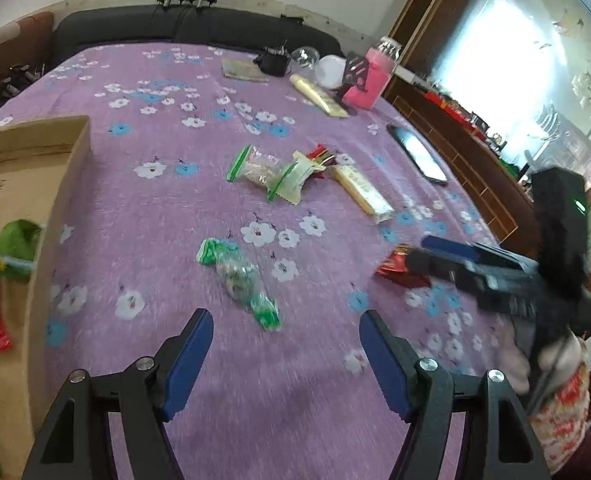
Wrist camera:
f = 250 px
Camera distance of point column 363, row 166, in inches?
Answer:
12.6
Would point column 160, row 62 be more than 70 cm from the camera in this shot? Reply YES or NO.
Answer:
NO
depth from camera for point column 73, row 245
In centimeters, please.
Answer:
12.1
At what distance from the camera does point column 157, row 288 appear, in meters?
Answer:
0.133
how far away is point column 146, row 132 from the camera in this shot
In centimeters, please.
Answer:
21.2
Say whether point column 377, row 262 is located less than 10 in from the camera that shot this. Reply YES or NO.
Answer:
YES
